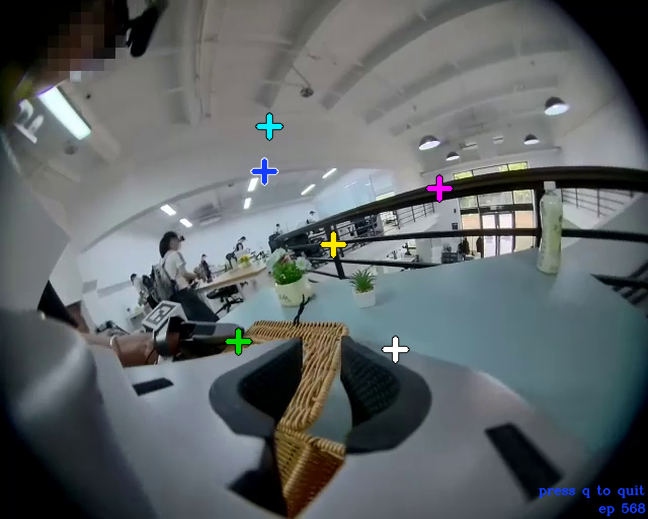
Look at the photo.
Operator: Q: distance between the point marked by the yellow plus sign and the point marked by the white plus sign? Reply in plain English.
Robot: approx 124.9 cm
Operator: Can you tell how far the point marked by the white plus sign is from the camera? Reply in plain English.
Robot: I'd estimate 21.9 cm.
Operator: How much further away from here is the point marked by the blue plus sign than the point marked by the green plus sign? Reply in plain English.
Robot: Around 207.8 cm deeper.
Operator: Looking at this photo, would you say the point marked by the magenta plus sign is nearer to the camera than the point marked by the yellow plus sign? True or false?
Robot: true
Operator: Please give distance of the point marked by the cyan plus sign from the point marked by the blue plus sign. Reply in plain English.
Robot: Looks like 100.3 cm.
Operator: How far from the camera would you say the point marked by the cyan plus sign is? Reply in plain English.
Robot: The point marked by the cyan plus sign sits about 220.6 cm away.
